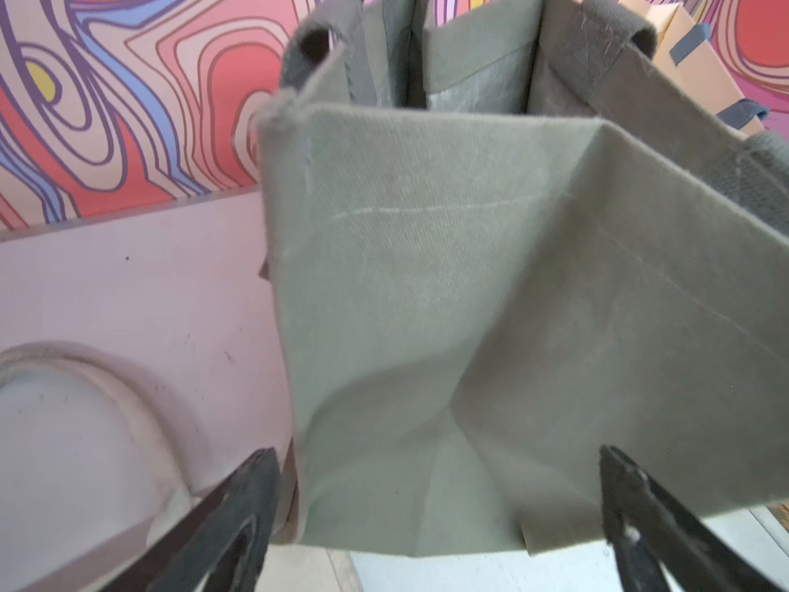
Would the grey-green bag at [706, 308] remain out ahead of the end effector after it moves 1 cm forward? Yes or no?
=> Yes
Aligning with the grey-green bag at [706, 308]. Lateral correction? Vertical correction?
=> Lining up the fingers on the grey-green bag at [706, 308] means moving them 8.1 cm to the right and 3.0 cm up.
